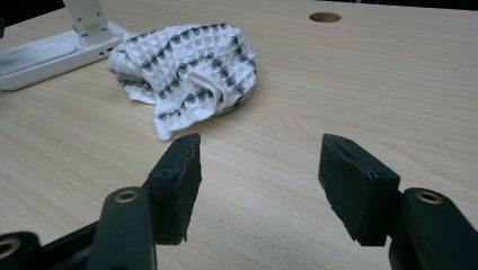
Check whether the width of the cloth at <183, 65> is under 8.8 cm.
No.

